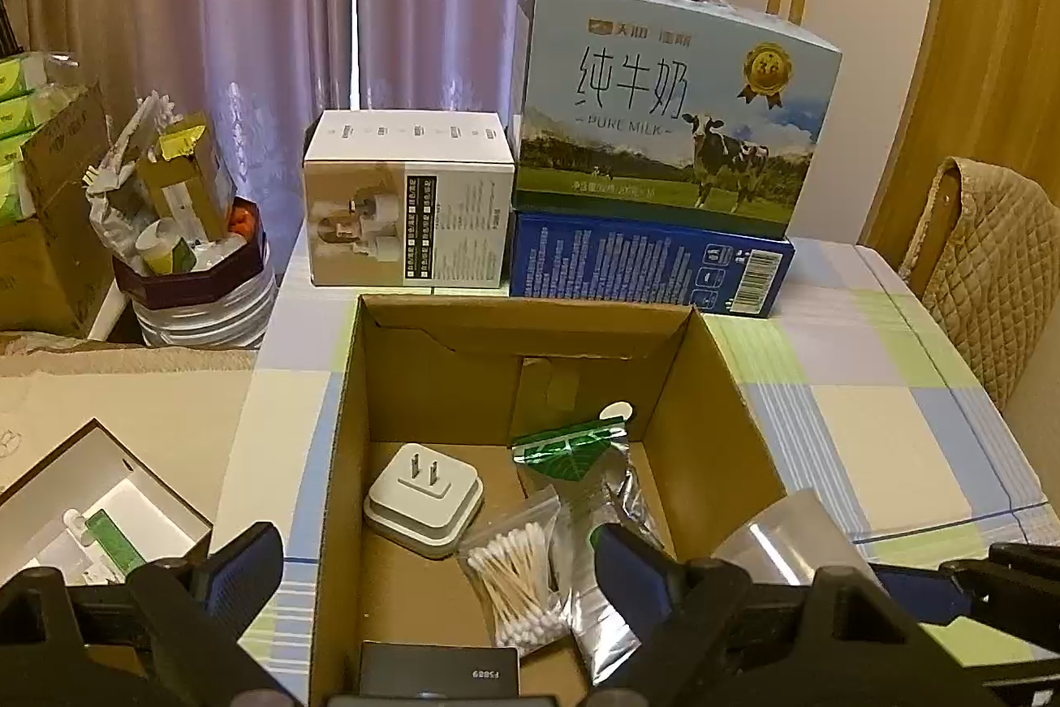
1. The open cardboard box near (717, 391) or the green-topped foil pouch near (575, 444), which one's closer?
open cardboard box
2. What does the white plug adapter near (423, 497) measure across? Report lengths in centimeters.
6.5
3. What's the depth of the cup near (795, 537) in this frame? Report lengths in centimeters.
15.9
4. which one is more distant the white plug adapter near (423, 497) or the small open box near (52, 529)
small open box
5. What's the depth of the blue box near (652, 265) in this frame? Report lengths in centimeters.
54.0
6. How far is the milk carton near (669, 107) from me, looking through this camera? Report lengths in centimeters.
43.5
